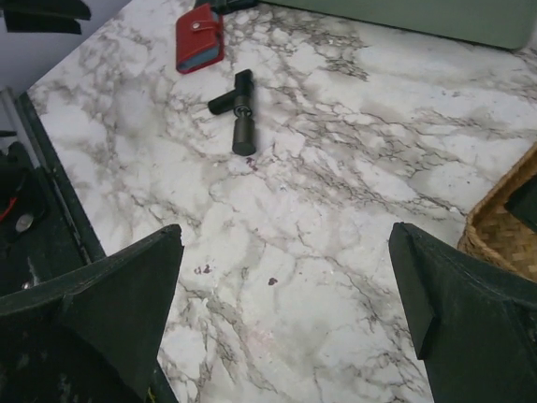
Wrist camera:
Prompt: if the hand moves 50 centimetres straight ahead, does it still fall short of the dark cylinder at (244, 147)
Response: no

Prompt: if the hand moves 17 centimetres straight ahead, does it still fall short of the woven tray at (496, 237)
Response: no

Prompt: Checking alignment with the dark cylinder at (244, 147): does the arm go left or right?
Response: left

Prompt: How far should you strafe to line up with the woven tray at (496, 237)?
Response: right: 17 centimetres

